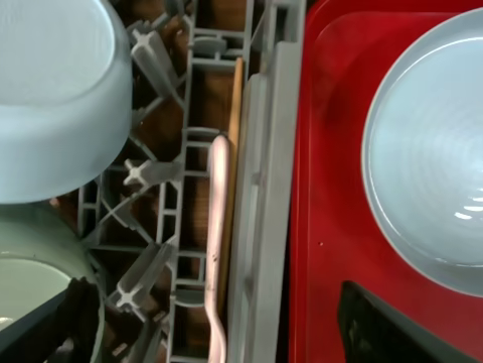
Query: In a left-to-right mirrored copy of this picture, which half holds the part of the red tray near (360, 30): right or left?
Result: left
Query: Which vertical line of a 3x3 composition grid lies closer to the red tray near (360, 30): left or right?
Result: right
